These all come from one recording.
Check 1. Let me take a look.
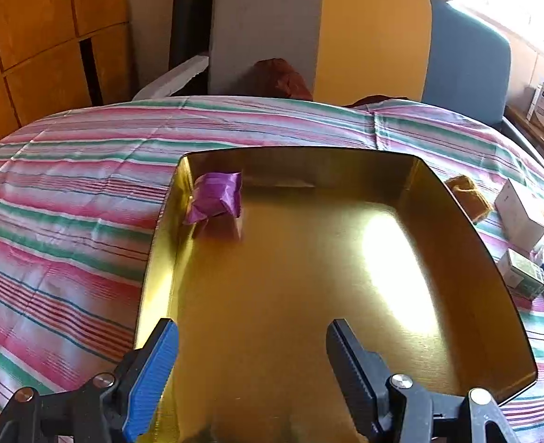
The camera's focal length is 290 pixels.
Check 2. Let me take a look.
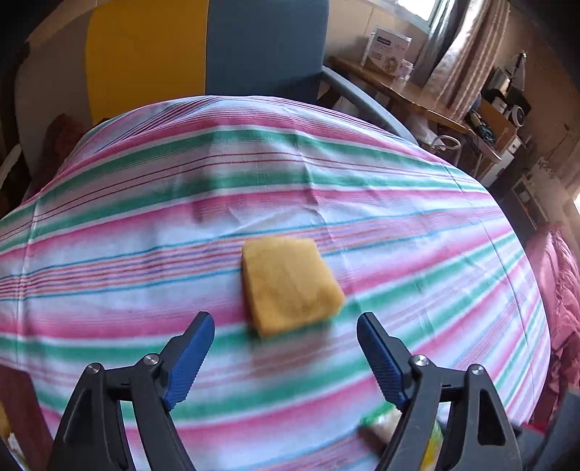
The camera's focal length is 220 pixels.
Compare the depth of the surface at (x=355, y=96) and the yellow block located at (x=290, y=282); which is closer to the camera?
The yellow block located at (x=290, y=282).
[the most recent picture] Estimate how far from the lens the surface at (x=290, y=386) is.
Approx. 5 in.
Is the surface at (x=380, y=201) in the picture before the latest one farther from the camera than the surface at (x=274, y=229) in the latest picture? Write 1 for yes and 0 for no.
1
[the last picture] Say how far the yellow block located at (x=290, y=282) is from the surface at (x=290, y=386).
Approx. 3 in.
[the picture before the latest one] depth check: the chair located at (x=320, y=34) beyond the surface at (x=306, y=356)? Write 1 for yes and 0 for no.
1
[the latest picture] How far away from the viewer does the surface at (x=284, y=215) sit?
Approx. 8 in.
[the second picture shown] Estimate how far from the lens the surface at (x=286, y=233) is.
Approx. 8 in.
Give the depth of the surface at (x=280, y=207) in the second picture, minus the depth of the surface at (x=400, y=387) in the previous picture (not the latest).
6 in.
